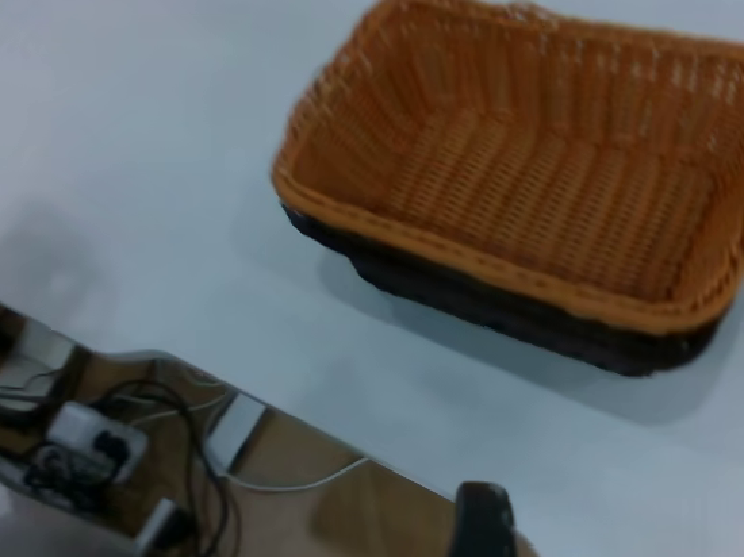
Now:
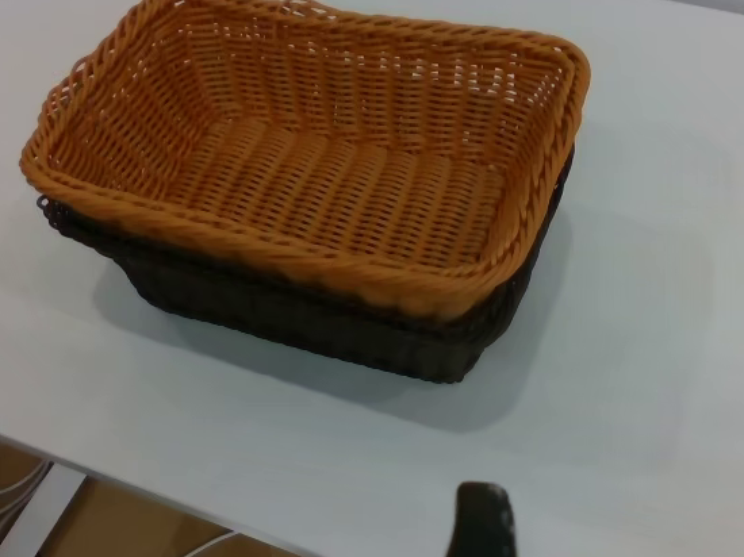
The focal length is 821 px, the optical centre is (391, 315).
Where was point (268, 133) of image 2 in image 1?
[479, 124]
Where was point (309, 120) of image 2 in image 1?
[520, 115]
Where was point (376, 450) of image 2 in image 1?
[567, 439]
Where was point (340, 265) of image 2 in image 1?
[549, 294]
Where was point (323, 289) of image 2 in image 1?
[531, 304]
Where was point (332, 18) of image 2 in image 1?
[553, 23]
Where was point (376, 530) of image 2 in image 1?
[564, 513]
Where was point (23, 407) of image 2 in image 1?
[262, 368]
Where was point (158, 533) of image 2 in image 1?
hidden
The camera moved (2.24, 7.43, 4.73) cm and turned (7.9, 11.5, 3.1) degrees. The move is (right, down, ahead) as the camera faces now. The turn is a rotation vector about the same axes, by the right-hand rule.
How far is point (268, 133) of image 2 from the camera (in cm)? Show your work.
In image 1: (479, 124)
Lens distortion: small
With the camera's turn undone = (479, 124) rotated by (-7.9, -11.5, -3.1) degrees = (306, 241)
Shift in y = 241 − 133 = 108 px
Pixels from centre = 241 − 315 = -74 px
Depth = (focal length × move down − pixels from centre × move ahead) / shift = (821 × 7.43 − (-74) × 4.73) / 108 = (6100.03 − (-350.02)) / 108 = 6450.05 / 108 = 59.7 cm
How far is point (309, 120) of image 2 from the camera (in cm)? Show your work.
In image 1: (520, 115)
Lens distortion: small
With the camera's turn undone = (520, 115) rotated by (-7.9, -11.5, -3.1) degrees = (345, 231)
Shift in y = 231 − 120 = 111 px
Pixels from centre = 231 − 315 = -84 px
Depth = (focal length × move down − pixels from centre × move ahead) / shift = (821 × 7.43 − (-84) × 4.73) / 111 = (6100.03 − (-397.32)) / 111 = 6497.35 / 111 = 58.5 cm
